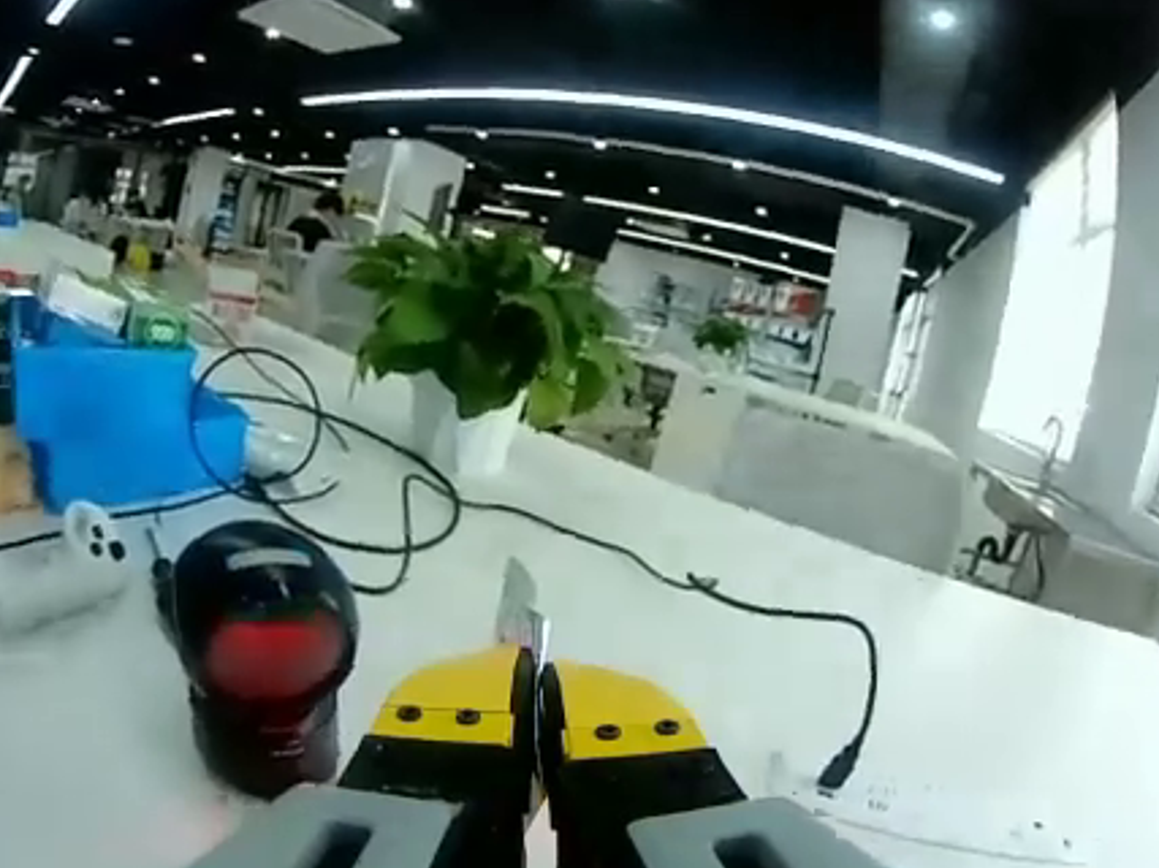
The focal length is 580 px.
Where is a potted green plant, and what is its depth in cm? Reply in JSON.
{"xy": [489, 329], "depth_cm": 62.4}
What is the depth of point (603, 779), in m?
0.07
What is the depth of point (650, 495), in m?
0.83
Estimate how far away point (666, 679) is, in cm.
39.6
